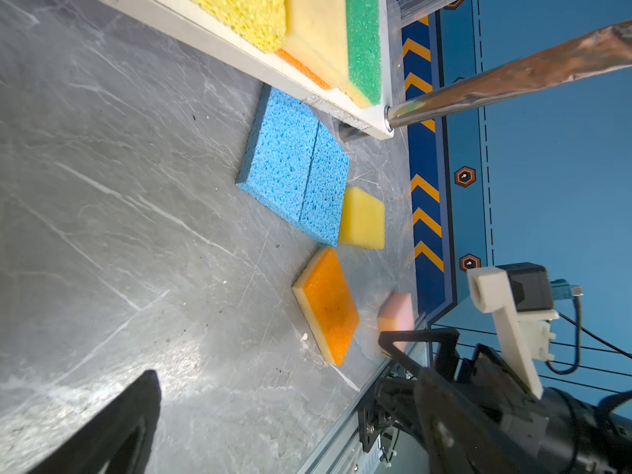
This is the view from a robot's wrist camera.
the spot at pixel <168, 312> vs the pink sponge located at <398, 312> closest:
The spot at pixel <168, 312>
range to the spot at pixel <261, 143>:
23 cm
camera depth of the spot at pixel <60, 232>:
12 cm
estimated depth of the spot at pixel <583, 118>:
57 cm
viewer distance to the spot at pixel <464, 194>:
68 cm
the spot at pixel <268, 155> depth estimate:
23 cm
